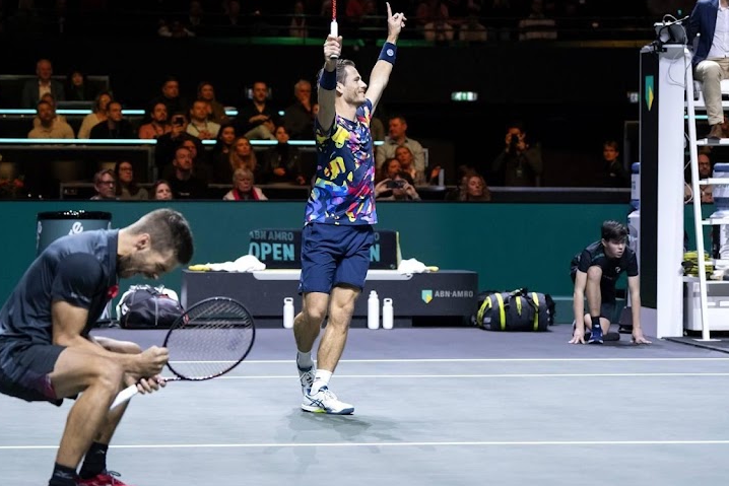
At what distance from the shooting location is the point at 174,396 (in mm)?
10337

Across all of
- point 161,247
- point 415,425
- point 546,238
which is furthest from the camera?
point 546,238

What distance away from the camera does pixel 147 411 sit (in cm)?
957

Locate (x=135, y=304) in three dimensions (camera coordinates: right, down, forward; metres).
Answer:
(-2.25, 0.61, 15.07)

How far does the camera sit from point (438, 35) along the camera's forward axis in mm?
22130

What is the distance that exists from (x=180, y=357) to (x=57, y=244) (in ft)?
4.39

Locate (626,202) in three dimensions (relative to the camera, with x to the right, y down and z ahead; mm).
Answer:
(2821, -436, 16415)

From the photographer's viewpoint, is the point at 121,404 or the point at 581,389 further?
the point at 581,389

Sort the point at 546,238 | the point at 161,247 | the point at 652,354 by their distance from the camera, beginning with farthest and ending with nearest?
the point at 546,238, the point at 652,354, the point at 161,247

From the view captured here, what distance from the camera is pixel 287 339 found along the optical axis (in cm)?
1429

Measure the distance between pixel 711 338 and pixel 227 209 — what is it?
5.28 metres

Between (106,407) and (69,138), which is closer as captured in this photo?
(106,407)

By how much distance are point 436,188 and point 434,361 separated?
5008mm

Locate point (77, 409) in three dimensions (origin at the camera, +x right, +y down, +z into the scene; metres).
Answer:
(-1.17, 0.68, 6.24)

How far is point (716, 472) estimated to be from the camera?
24.6ft

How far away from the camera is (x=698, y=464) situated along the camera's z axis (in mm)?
7726

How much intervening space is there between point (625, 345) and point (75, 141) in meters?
7.06

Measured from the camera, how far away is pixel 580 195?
16714 mm

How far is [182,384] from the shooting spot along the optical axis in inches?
436

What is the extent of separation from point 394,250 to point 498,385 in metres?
5.04

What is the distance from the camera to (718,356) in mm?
12689

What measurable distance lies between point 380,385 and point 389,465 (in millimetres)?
3158

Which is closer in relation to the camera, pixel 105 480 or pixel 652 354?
pixel 105 480
